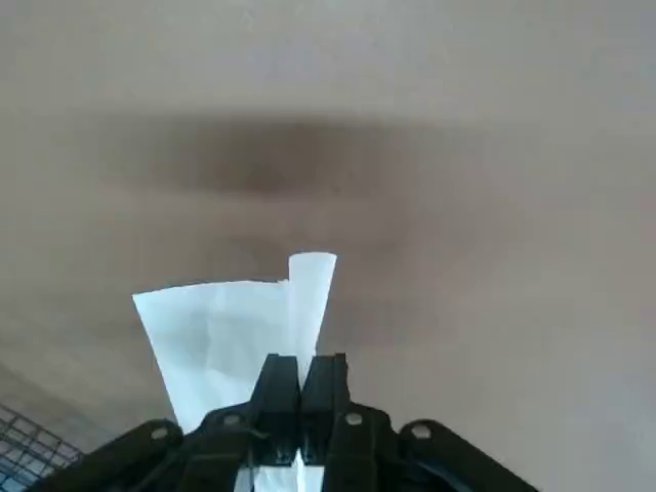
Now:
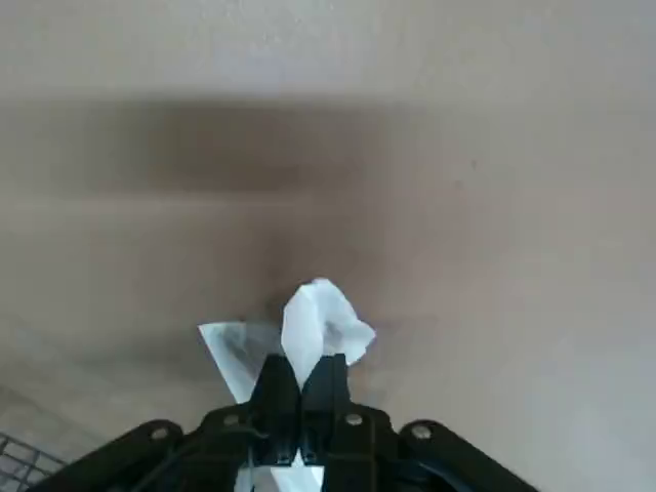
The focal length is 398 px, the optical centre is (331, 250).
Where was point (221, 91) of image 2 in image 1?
[128, 100]
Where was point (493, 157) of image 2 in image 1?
[365, 169]
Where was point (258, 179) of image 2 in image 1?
[161, 174]
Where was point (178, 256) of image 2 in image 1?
[96, 233]
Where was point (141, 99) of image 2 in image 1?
[63, 102]
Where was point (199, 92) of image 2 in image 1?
[110, 100]
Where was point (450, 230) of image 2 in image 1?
[331, 230]
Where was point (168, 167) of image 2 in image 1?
[86, 158]
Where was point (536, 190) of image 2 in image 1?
[408, 201]
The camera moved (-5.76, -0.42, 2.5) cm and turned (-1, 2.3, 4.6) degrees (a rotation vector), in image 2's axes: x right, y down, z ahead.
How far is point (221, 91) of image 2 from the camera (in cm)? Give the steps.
Match in image 1: (128, 100)
Lens distortion: small
Without the rotation = (128, 100) rotated by (1, -2.3, -4.6) degrees = (94, 107)
Parallax in x = 94 - 221 = -127 px
Pixels from centre = 94 - 331 = -237 px
Depth = (focal length * move right - pixels from centre * move ahead) / parallax = (398 * (-5.76) - (-237) * 2.5) / (-127) = (-2292.48 - (-592.5)) / (-127) = -1699.98 / (-127) = 13.4 cm
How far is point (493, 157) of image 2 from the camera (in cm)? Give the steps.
Match in image 1: (365, 169)
Lens distortion: small
Without the rotation = (365, 169) rotated by (1, -2.3, -4.6) degrees = (342, 160)
Parallax in x = 342 - 493 = -151 px
Pixels from centre = 342 - 331 = 11 px
Depth = (focal length * move right - pixels from centre * move ahead) / parallax = (398 * (-5.76) - 11 * 2.5) / (-151) = (-2292.48 - 27.5) / (-151) = -2319.98 / (-151) = 15.4 cm
